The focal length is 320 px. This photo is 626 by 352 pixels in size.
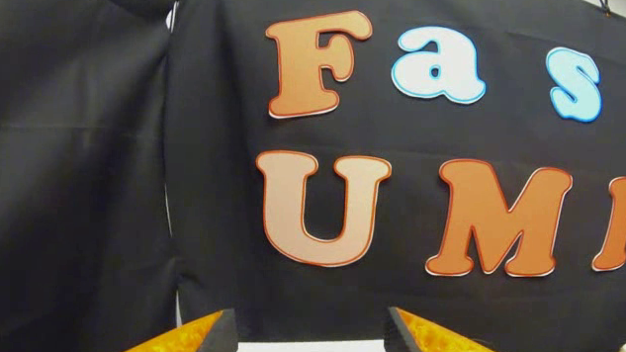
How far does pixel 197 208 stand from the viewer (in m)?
0.870

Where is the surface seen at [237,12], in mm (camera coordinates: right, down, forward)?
(-234, -582, 847)

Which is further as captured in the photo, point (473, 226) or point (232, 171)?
point (232, 171)

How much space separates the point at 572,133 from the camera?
62.3cm

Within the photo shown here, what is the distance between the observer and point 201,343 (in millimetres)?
109

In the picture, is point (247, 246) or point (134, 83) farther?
point (247, 246)

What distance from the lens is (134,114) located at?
0.733m

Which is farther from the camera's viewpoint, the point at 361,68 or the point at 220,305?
the point at 220,305

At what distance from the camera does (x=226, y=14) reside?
0.856 m

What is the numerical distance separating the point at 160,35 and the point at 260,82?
39.2 centimetres

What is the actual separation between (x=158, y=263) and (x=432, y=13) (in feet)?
3.659

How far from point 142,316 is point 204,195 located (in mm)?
440

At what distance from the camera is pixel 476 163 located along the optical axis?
0.688 meters

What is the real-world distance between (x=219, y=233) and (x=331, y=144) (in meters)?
0.432

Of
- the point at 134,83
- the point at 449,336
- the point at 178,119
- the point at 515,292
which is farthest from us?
the point at 178,119

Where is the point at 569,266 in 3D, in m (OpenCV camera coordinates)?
(0.690, 0.269, 0.611)

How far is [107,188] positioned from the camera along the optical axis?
63.4cm

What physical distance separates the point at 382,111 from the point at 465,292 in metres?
0.562

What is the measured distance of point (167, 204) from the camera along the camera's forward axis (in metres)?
0.867

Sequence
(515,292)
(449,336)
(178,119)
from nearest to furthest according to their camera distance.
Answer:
(449,336), (515,292), (178,119)

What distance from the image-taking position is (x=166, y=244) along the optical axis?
85.3 centimetres

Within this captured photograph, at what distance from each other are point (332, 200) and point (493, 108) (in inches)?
19.33

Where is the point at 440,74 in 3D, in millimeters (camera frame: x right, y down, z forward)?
(321, -293, 717)
